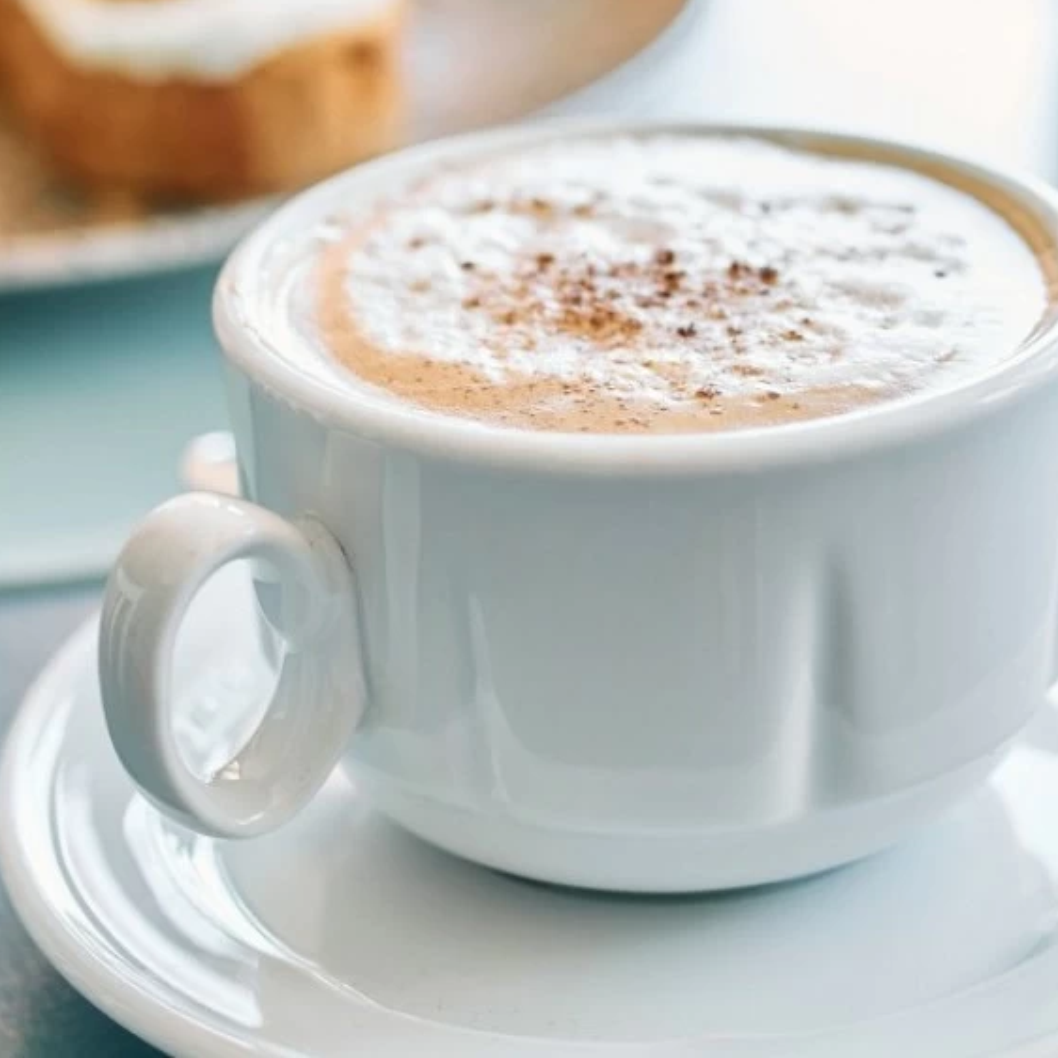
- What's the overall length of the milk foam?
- 3.1 inches, roughly.
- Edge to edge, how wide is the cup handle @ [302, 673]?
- Looks like 1.0 inches.
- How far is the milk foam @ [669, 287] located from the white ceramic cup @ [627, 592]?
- Just about 1.8 inches.
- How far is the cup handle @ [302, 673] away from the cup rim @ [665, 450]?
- ~1.8 inches
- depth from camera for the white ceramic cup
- 12.2 inches.
